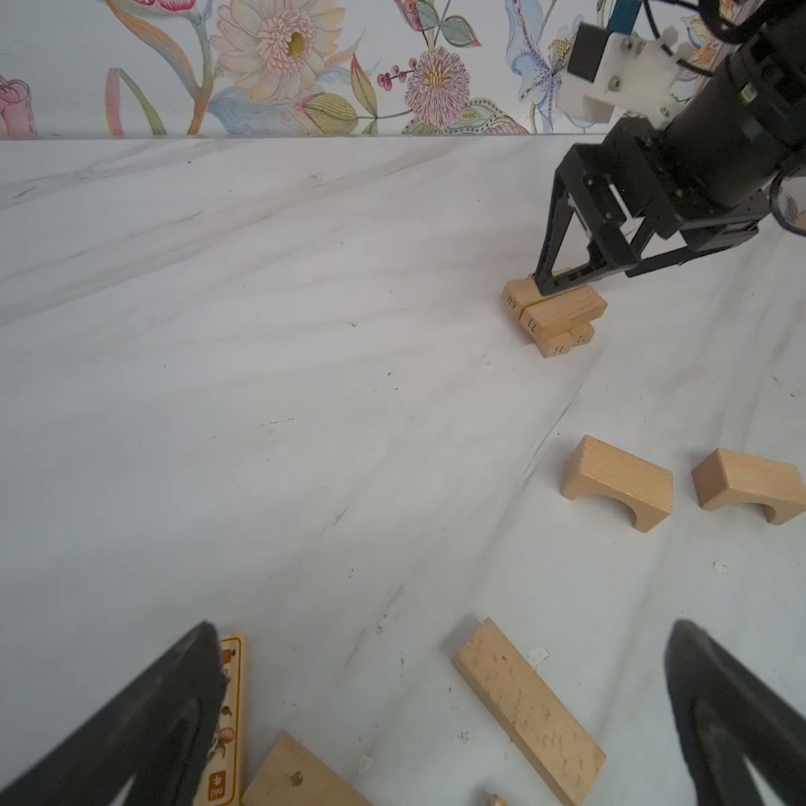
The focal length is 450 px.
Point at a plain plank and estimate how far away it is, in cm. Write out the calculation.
Location: (530, 719)
Edge pixels: (503, 730), (551, 690)
Size in the image = sqrt((551 - 503)^2 + (730 - 690)^2) = 62 px
Physical size ≈ 2.8 cm
Depth = focal length * physical size / size in the image = 450 * 2.8 / 62 = 20.3 cm
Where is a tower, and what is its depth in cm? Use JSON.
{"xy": [557, 318], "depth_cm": 35.8}
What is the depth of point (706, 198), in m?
0.243
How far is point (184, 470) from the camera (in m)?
0.263
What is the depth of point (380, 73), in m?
0.547
